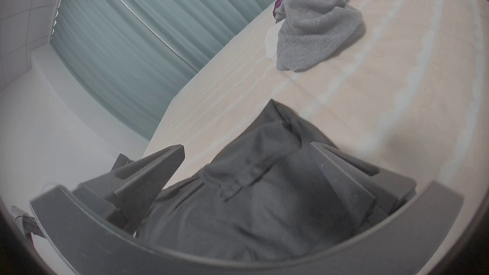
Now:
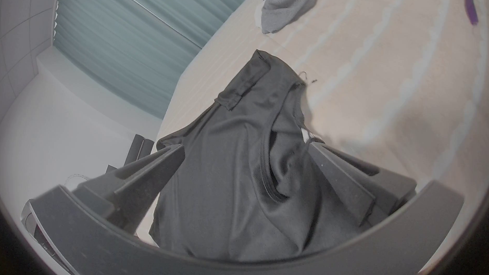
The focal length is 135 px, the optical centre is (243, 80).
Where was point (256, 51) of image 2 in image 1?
[271, 102]
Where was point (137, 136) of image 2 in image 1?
[121, 155]
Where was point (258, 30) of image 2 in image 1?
[269, 63]
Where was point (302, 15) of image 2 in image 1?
[347, 48]
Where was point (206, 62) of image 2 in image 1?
[198, 93]
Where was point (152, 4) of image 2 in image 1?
[151, 19]
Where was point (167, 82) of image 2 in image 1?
[158, 103]
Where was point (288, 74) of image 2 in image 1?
hidden
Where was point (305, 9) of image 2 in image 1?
[352, 39]
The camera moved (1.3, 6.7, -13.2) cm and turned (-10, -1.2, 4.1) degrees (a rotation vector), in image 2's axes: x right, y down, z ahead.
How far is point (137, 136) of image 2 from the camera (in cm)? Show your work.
In image 1: (121, 155)
Lens distortion: too large to triangulate
Depth by eye: about 173.6 cm
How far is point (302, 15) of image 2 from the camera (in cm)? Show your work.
In image 1: (347, 48)
Lens distortion: too large to triangulate
Depth by eye: about 28.3 cm
